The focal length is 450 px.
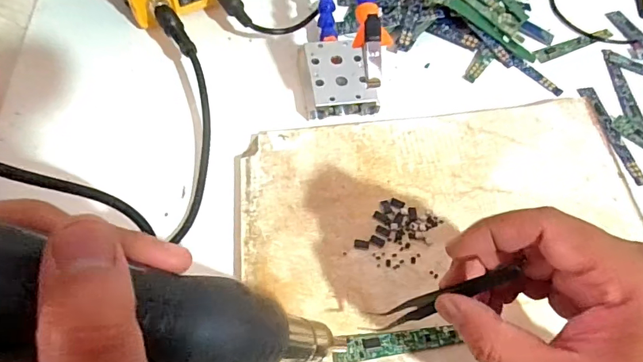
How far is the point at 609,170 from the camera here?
0.36 metres

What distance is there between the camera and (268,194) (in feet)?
1.07

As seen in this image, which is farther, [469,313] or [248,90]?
[248,90]

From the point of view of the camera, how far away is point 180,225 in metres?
0.32

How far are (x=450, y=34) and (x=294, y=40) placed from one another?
0.14 metres

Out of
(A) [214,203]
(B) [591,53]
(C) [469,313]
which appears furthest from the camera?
(B) [591,53]

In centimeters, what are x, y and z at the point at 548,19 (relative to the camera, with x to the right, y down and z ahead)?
(22.8, -16.2, 44.8)

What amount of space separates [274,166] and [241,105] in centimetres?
6.7

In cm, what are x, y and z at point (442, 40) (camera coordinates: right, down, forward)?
(11.2, -13.0, 41.7)

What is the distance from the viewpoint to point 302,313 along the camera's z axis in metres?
0.29

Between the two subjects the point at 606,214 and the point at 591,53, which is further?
the point at 591,53

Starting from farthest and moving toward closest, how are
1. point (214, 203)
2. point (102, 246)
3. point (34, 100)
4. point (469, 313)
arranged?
point (34, 100)
point (214, 203)
point (469, 313)
point (102, 246)

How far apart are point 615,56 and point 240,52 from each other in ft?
1.16

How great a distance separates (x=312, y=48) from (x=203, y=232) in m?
0.18

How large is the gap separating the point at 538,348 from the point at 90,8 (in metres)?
0.43

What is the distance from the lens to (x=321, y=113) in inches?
14.36

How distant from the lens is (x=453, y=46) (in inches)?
16.40

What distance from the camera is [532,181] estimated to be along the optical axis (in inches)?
13.61

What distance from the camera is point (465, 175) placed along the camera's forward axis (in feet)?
1.13

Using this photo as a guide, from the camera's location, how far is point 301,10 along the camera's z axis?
17.06 inches

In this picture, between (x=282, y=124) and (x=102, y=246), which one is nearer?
(x=102, y=246)

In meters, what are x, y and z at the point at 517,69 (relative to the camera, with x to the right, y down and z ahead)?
(0.180, -0.102, 0.412)

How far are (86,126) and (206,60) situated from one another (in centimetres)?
10.8
